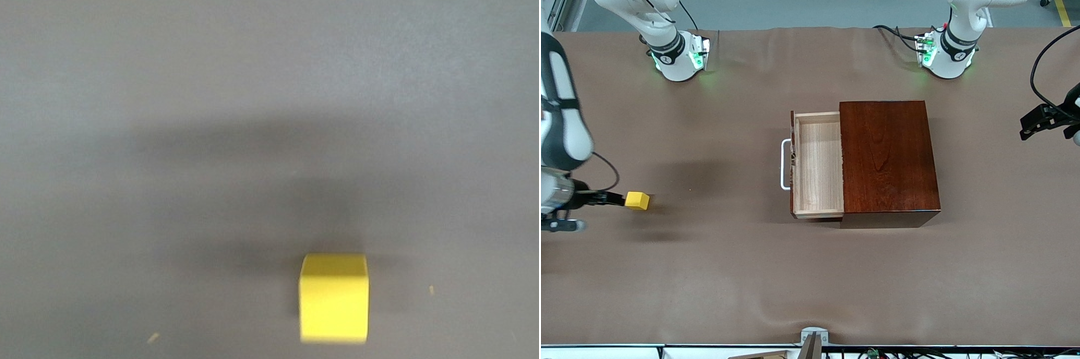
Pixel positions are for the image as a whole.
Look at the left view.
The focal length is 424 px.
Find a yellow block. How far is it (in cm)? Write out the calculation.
Position in the image: (333, 298)
Endpoints: (333, 253), (333, 342)
Apparent size = 342 - 253 = 89 px
True size ≈ 6.8 cm
Distance from the camera = focal length × true size / apparent size = 424 × 6.8 / 89 = 32.4 cm
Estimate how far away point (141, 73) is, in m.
0.312
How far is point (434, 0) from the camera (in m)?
0.282
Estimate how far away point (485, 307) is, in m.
0.339
